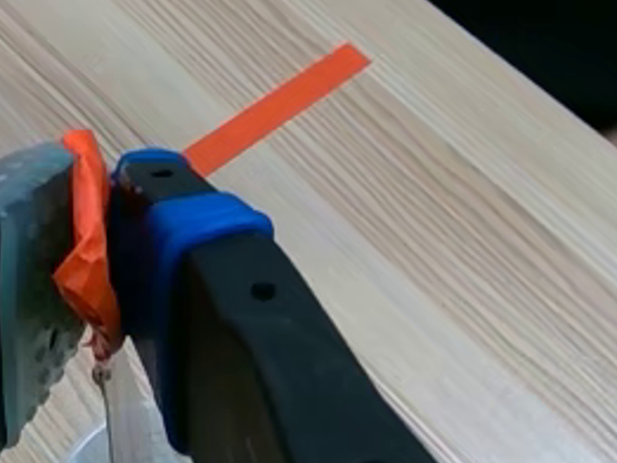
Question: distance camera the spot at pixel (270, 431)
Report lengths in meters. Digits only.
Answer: 0.074

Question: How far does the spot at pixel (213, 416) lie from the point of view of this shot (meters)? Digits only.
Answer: 0.095

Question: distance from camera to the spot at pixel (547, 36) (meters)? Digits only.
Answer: 0.678

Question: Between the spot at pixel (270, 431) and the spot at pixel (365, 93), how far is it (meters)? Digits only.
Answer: 0.466

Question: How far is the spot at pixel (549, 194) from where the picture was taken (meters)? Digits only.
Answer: 0.515

